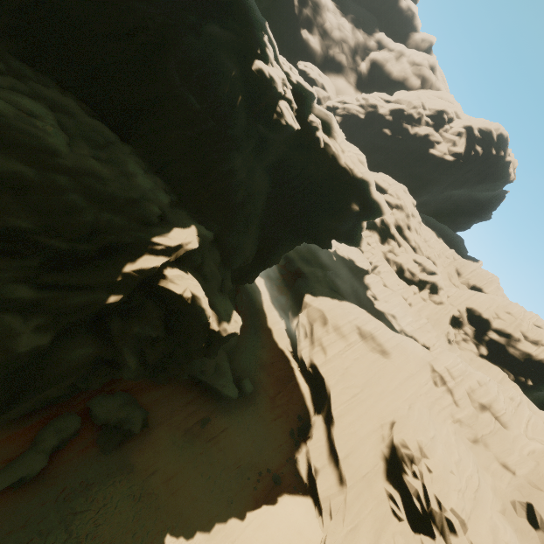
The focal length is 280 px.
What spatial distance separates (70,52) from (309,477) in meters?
31.9

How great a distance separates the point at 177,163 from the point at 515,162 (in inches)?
3534

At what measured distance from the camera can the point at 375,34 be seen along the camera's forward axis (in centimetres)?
7518

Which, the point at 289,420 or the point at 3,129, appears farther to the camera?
the point at 289,420

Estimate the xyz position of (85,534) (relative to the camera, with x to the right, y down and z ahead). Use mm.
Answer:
(-9055, 12735, 13690)

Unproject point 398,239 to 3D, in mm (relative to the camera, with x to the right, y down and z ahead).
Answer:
(20483, -5320, 45417)

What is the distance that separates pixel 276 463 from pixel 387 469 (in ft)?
28.2

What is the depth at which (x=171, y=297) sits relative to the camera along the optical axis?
42.4ft

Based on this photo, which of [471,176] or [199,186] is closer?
[199,186]

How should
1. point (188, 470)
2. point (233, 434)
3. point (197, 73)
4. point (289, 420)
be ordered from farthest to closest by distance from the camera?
point (289, 420)
point (233, 434)
point (188, 470)
point (197, 73)

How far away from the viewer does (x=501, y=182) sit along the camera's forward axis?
66.8 meters

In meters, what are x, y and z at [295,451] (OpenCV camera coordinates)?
(2.01, 15.64, 24.56)

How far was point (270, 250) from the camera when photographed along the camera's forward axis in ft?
79.0

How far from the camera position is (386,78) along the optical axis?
237 feet

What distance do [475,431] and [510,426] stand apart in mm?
3534

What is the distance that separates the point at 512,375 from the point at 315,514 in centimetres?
3254

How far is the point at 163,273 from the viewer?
12461 millimetres

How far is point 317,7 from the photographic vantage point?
2674 inches

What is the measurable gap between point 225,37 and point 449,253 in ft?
179

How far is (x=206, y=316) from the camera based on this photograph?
45.8ft

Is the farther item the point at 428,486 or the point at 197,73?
the point at 428,486

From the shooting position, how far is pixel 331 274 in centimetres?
4498

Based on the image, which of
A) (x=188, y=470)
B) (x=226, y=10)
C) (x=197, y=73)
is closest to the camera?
(x=197, y=73)
